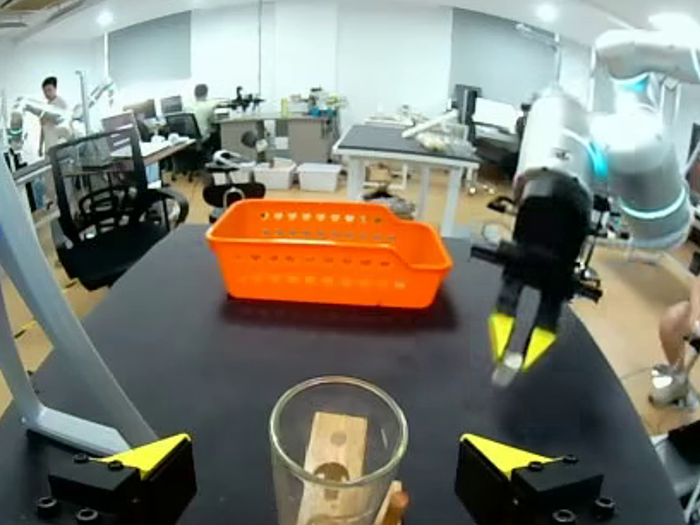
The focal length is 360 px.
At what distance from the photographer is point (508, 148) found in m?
4.241

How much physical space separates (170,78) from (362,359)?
19.015 feet

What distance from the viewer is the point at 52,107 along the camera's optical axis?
1.714 m

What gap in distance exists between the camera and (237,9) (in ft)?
13.535

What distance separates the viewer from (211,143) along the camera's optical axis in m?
4.095

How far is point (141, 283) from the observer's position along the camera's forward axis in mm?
467

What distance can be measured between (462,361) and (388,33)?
5.177m

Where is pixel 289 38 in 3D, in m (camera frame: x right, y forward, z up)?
(-0.752, 4.253, 3.092)

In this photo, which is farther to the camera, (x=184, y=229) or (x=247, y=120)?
(x=247, y=120)

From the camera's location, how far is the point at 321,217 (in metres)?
0.535

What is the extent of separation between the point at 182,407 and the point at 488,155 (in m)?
4.753

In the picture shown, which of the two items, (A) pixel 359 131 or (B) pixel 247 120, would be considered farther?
(B) pixel 247 120

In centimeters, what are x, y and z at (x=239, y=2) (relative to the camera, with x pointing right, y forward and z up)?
(-145.2, 406.0, 379.0)

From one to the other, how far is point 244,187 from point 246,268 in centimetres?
140.5

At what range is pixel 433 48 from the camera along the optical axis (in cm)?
441.6

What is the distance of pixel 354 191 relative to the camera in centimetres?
181.1

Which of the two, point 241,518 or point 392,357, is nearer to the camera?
point 241,518
